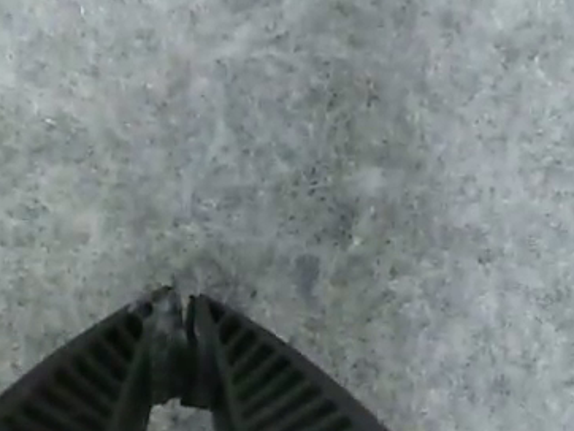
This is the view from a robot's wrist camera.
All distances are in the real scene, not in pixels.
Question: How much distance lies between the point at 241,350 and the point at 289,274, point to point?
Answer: 40 mm.

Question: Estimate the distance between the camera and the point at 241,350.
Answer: 119 mm.

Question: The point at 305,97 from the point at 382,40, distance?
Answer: 26 mm.

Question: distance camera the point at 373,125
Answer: 169 mm.

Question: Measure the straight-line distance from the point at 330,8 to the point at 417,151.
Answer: 40 mm.

